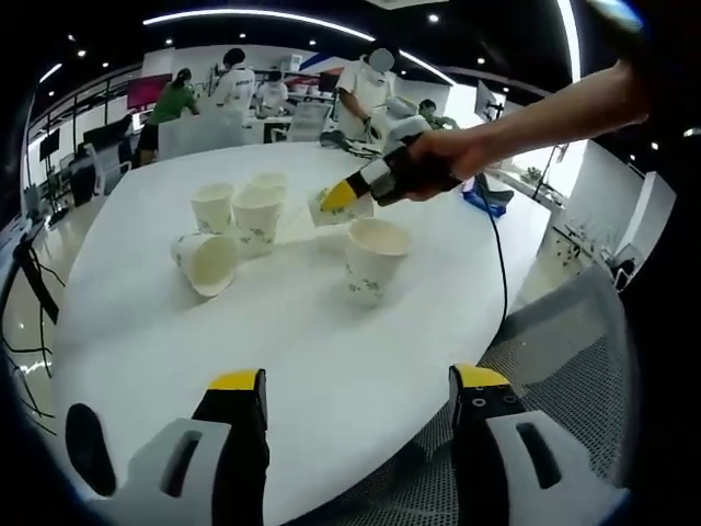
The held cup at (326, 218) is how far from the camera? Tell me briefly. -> That's 30.1 centimetres.
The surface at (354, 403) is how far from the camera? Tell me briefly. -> That's 18.2 centimetres.
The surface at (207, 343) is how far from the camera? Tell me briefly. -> That's 19.4 centimetres.
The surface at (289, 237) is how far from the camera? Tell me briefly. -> That's 37.3 centimetres.
